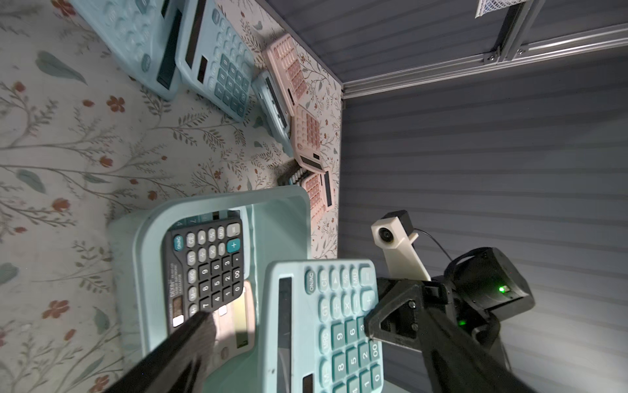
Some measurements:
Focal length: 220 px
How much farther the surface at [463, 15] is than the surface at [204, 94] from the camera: 17.2 cm.
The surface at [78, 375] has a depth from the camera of 22.5 cm.
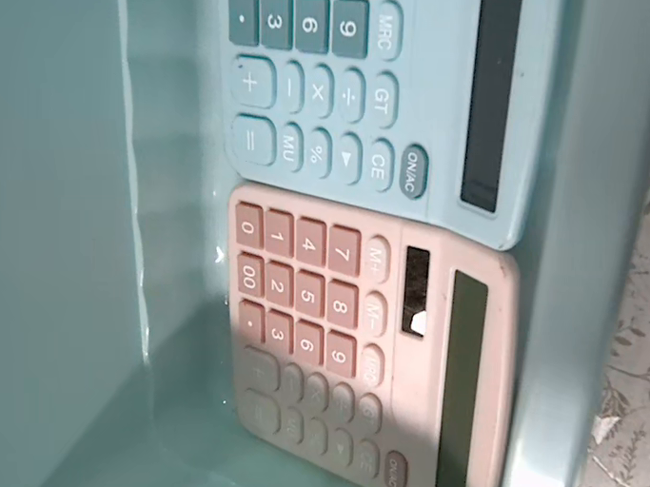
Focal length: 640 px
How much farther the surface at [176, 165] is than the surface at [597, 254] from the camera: 19.4 cm.
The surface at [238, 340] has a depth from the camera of 30.9 cm.
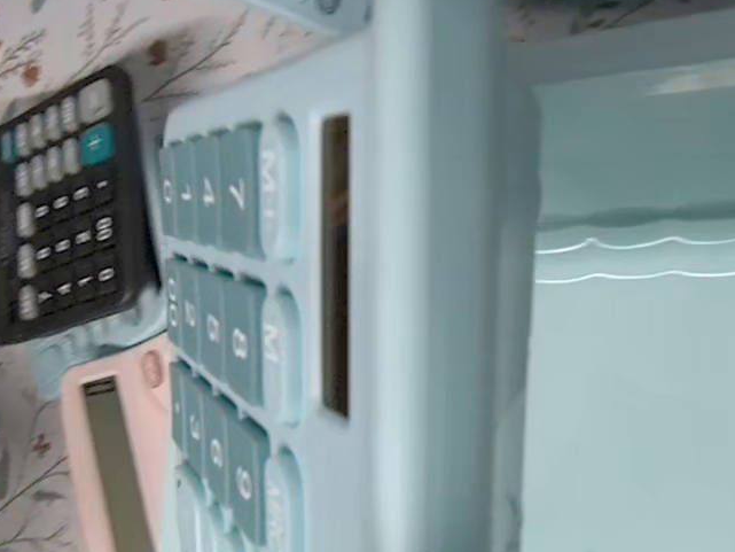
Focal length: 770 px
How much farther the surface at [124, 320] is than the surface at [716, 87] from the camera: 22.5 cm.
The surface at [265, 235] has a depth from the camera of 10.8 cm.
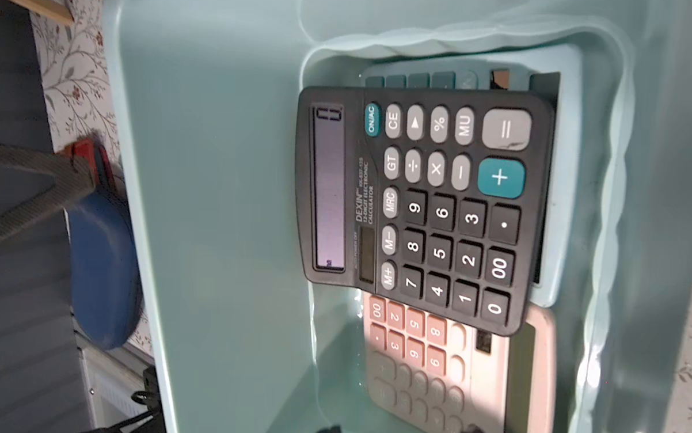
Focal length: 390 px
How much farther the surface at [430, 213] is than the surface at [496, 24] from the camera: 3.4 cm.
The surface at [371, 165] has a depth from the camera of 22.9 cm.
